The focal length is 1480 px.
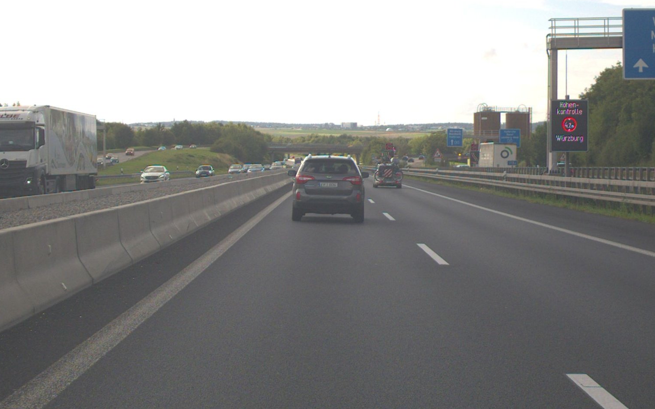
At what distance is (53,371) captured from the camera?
35.0ft

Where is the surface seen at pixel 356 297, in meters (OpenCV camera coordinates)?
(0.33, 1.05, 16.85)

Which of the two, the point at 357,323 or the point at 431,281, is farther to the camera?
the point at 431,281

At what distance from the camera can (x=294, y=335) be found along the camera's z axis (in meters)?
13.0

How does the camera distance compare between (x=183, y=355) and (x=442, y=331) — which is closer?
(x=183, y=355)

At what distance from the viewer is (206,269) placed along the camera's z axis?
20.4m

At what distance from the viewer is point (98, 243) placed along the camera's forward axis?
18.4 m

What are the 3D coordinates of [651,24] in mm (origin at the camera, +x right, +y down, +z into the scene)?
(16016, -8843, 72890)

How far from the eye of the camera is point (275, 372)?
10.8m

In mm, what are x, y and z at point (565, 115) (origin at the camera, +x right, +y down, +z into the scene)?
(11125, -4105, 68939)

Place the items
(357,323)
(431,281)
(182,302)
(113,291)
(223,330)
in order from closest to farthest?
(223,330), (357,323), (182,302), (113,291), (431,281)

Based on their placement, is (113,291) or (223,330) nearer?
(223,330)

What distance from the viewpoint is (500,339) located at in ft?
42.2

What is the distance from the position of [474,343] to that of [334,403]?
139 inches

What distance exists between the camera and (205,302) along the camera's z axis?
51.8 feet

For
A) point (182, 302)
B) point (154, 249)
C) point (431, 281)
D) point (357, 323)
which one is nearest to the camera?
point (357, 323)

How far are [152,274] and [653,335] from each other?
313 inches

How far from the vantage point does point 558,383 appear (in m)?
10.4

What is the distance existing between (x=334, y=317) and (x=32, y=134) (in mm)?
49670

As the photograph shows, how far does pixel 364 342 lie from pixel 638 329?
2.80 metres

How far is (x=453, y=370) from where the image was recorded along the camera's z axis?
35.8 ft

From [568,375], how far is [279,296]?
259 inches

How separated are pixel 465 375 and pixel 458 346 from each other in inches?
63.8
